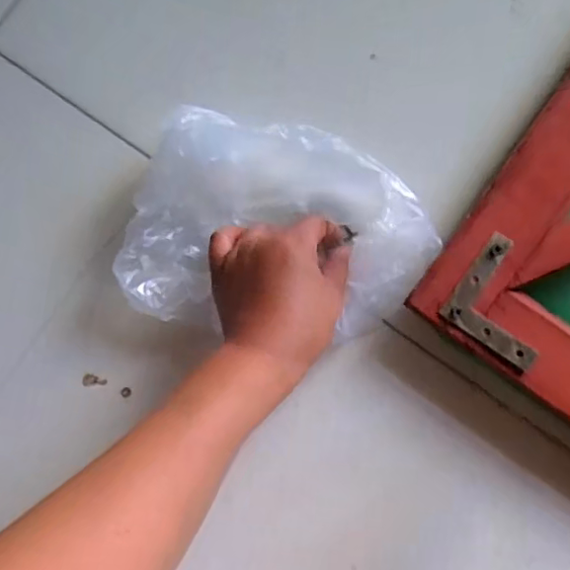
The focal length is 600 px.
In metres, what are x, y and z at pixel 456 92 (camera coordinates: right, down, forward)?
(0.131, -0.147, 0.459)

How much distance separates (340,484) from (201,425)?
0.540 ft

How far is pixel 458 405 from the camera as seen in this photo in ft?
1.399

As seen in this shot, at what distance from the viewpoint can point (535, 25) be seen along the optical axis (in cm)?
45.5

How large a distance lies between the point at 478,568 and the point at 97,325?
326 mm

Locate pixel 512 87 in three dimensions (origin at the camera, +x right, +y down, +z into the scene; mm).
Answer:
(170, -148, 449)

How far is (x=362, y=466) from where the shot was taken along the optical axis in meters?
0.428

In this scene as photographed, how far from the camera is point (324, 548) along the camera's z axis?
43.1 centimetres

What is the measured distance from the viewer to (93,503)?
26.5cm

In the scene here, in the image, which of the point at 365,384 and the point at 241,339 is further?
the point at 365,384

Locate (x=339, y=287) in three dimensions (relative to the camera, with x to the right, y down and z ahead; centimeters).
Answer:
(3.7, 0.2, 40.6)

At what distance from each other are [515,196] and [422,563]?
263 millimetres

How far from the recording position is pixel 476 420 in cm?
42.4

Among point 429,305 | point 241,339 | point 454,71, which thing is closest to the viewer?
point 241,339

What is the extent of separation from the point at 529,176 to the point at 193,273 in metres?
0.243

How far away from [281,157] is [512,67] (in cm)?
18.8

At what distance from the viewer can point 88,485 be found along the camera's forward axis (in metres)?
0.276

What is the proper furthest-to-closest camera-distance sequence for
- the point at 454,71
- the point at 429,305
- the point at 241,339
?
the point at 454,71 → the point at 429,305 → the point at 241,339

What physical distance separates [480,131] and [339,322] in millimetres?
186

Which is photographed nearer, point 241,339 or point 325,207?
point 241,339

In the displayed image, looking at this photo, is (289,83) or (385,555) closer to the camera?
(385,555)

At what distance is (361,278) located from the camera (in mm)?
420

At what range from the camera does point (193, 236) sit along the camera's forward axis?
436 millimetres
